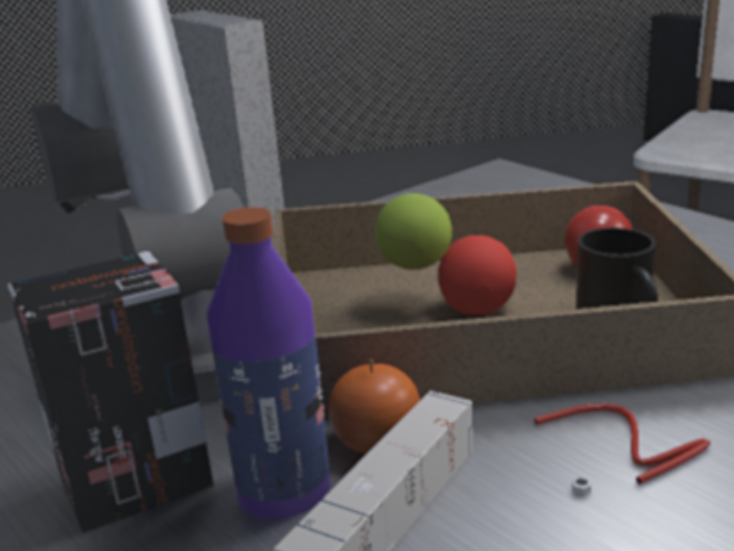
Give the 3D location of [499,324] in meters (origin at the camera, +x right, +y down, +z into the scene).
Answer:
(0.105, 0.039, 0.709)

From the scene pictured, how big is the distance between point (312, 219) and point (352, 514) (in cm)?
47.6

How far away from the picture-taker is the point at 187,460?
64.4 centimetres

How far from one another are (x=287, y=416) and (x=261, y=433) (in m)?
0.021

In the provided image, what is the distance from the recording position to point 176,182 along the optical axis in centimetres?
73.6

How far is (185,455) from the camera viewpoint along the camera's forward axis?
64.2 centimetres

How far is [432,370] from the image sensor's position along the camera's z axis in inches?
28.42

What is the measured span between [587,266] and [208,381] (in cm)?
34.6

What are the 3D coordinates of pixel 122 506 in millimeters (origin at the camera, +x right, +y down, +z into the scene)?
(-169, 160, 632)

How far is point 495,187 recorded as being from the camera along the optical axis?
122.6 centimetres

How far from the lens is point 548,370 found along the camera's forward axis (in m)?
0.729

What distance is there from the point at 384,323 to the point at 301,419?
0.940 ft

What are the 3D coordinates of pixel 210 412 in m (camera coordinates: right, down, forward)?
(-0.130, 0.114, 0.754)

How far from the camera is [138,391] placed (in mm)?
608

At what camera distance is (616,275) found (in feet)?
2.572

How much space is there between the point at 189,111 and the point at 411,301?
29.4cm

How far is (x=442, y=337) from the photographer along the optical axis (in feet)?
2.329
